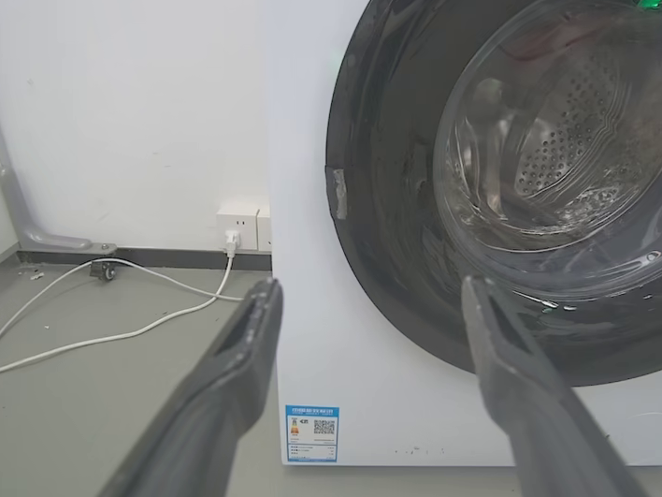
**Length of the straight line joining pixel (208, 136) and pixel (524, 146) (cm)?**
78.9 cm

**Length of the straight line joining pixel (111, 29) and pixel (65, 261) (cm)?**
57.7 cm

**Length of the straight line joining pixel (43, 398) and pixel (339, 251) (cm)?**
67.1 cm

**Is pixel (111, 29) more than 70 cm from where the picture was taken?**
yes

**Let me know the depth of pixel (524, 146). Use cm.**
43.6 cm

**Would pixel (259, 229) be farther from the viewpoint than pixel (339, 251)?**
yes

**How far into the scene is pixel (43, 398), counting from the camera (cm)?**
82.6 cm

